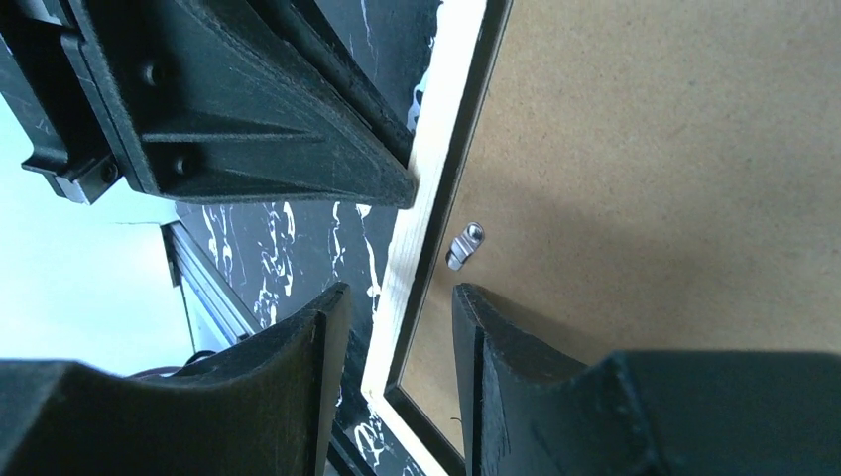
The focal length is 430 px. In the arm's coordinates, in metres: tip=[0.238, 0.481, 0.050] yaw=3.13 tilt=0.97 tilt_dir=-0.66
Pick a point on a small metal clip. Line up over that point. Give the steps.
Small metal clip: at (468, 240)
Going straight down, the gripper lands at: (439, 277)
Gap right in the picture ≈ 0.015 m
Gap up in the picture ≈ 0.019 m
Picture right, in the arm's axes = (cos(yaw), sin(yaw)) = (cos(3.13), sin(3.13)) = (-1.000, 0.012)
Picture up, in the arm's axes = (-sin(yaw), cos(yaw)) = (-0.012, -1.000)
Move = gap right × picture right + gap up × picture up = 0.015 × (-1.000, 0.012) + 0.019 × (-0.012, -1.000) = (-0.015, -0.019) m
Target = tip + move = (0.238, 0.481) + (-0.015, -0.019) = (0.223, 0.462) m
Distance to move = √((-0.015)² + (-0.019)²) = 0.024 m
Lined up to begin with (within 0.02 m)? 0.024 ≥ 0.02, so no
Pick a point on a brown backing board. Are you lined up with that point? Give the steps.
Brown backing board: at (650, 188)
Going straight down, the gripper lands at: (439, 277)
Gap right in the picture ≈ 0.068 m
Gap up in the picture ≈ 0.046 m
Picture right, in the arm's axes = (cos(yaw), sin(yaw)) = (cos(3.13), sin(3.13)) = (-1.000, 0.012)
Picture up, in the arm's axes = (-sin(yaw), cos(yaw)) = (-0.012, -1.000)
Move = gap right × picture right + gap up × picture up = 0.068 × (-1.000, 0.012) + 0.046 × (-0.012, -1.000) = (-0.069, -0.045) m
Target = tip + move = (0.238, 0.481) + (-0.069, -0.045) = (0.169, 0.436) m
Distance to move = √((-0.069)² + (-0.045)²) = 0.082 m
Lined up (within 0.02 m)? 0.082 ≥ 0.02, so no
